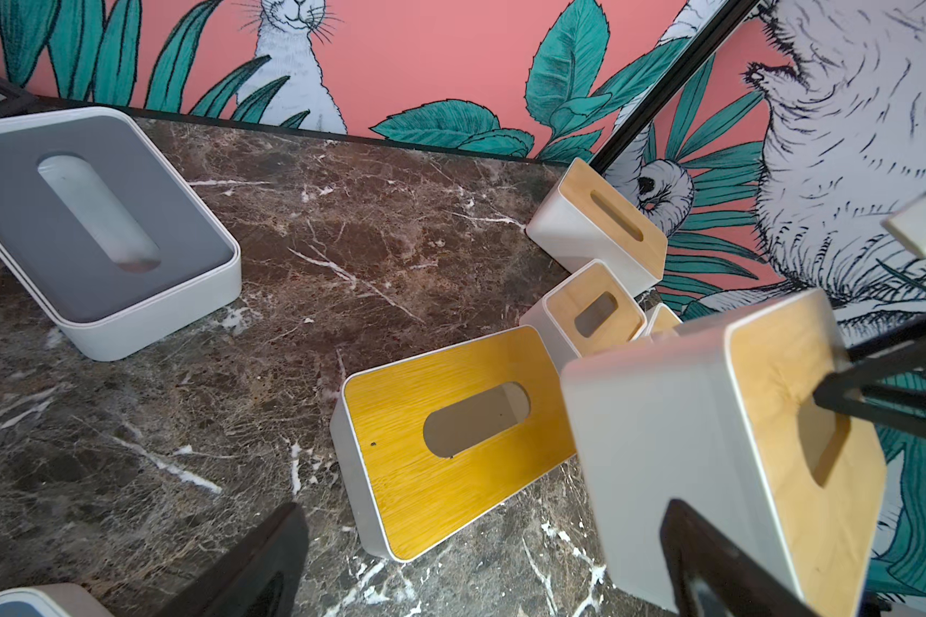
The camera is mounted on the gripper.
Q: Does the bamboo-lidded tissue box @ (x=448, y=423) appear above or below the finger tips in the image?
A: The bamboo-lidded tissue box @ (x=448, y=423) appears above the finger tips in the image.
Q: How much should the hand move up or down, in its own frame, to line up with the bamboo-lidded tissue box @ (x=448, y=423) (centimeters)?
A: The up/down offset of the bamboo-lidded tissue box @ (x=448, y=423) from the tool axis, in the gripper's own frame, is 11.8 cm down.
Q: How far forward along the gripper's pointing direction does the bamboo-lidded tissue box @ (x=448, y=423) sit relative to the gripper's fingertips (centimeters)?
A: The axial distance from the jaws to the bamboo-lidded tissue box @ (x=448, y=423) is 16.1 cm.
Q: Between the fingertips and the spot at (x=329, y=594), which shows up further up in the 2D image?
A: The fingertips are further up in the 2D image.
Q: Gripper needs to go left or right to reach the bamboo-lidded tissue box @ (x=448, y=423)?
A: To reach the bamboo-lidded tissue box @ (x=448, y=423), the hand has to go left.
